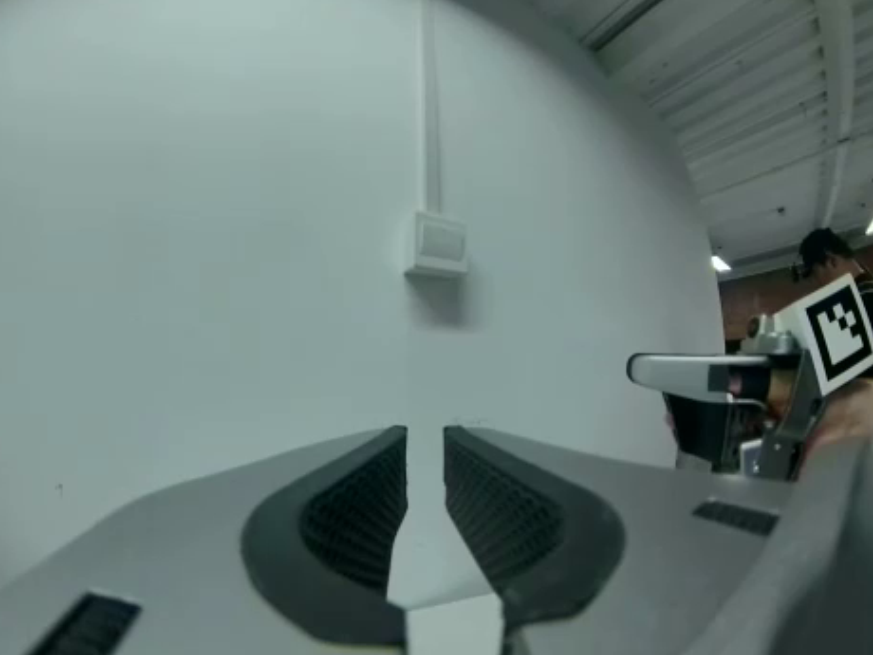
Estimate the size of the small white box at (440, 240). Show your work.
Real size ≈ 8.7 cm
Edge pixels: (436, 276), (443, 217)
Apparent size = √((443 - 436)² + (276 - 217)²) = 59 px
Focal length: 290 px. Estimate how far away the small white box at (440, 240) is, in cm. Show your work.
Distance = focal length · real size / apparent size = 290 · 8.7 / 59 = 42.8 cm
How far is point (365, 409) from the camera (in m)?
0.36
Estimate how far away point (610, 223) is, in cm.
69.8
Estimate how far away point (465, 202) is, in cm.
48.4
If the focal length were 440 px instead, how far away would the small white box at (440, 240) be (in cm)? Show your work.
Distance = focal length · real size / apparent size = 440 · 8.7 / 59 = 64.9 cm
